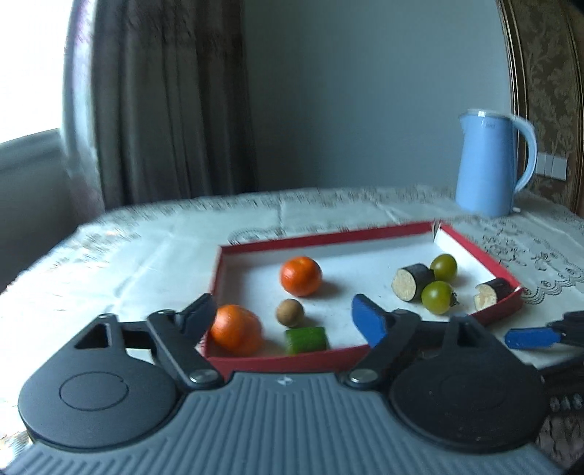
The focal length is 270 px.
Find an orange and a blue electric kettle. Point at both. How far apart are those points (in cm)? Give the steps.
Orange: at (301, 274), depth ≈ 27.4 cm
Blue electric kettle: at (487, 187), depth ≈ 46.6 cm
Difference in the image plane ≈ 44.5 cm
Depth difference = 46.6 − 27.4 = 19.2 cm
Total distance = √(difference in the image plane² + depth difference²) = √(44.5² + 19.2²) = 48.5 cm
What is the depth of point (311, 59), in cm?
110.1
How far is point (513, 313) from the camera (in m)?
0.212
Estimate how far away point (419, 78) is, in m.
0.979
